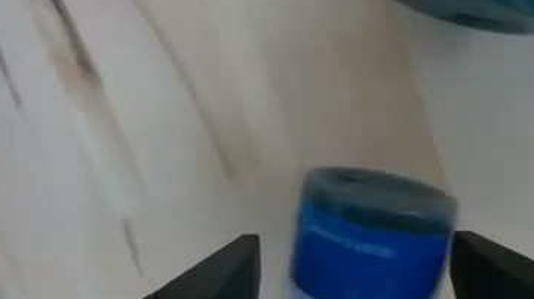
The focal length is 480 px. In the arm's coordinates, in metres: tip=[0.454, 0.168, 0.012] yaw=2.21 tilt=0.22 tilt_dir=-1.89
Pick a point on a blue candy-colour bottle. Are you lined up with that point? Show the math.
Blue candy-colour bottle: pixel (376, 218)
Where the gripper would land: (361, 254)
Offset right in the image ≈ 0.004 m
Offset up in the image ≈ 0.013 m
Image right, in the arm's axes = (cos(yaw), sin(yaw)) = (cos(2.21), sin(2.21)) = (-0.597, 0.803)
Image up, in the arm's axes = (-sin(yaw), cos(yaw)) = (-0.803, -0.597)
Move = offset right · image right + offset up · image up = 0.004 · (-0.597, 0.803) + 0.013 · (-0.803, -0.597) = (-0.013, -0.005) m
Goal = tip + move = (0.454, 0.168) + (-0.013, -0.005) = (0.441, 0.163) m
Distance to move = √((-0.013)² + (-0.005)²) = 0.014 m
Lined up (within 0.02 m)? 0.014 < 0.02, so yes
